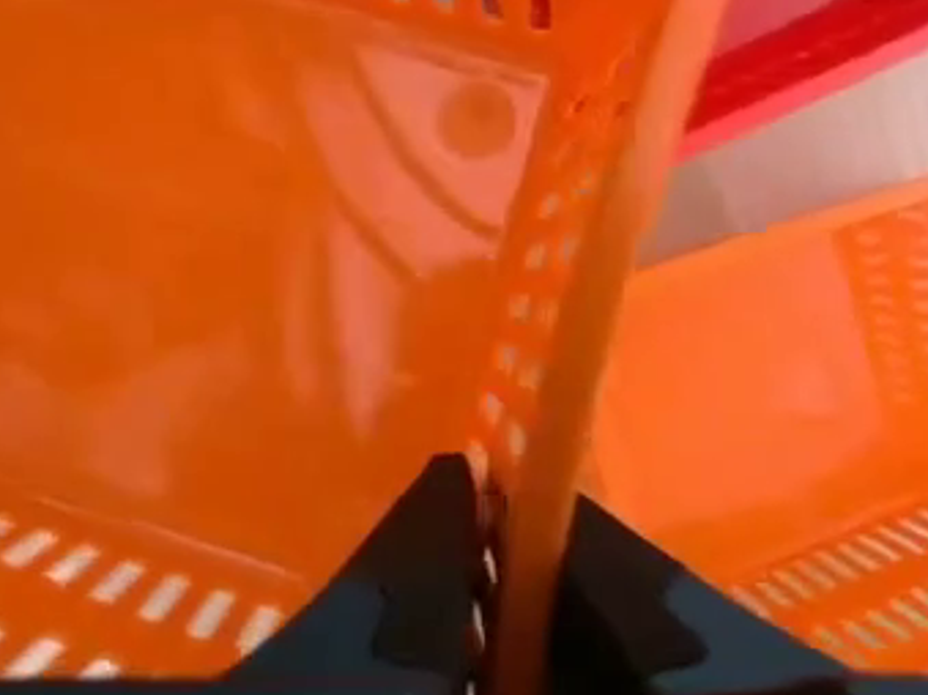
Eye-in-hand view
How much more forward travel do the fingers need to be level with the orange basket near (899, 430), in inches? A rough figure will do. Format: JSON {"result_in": 6}
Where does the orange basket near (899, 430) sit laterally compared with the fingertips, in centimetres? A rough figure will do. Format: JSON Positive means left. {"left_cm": -14}
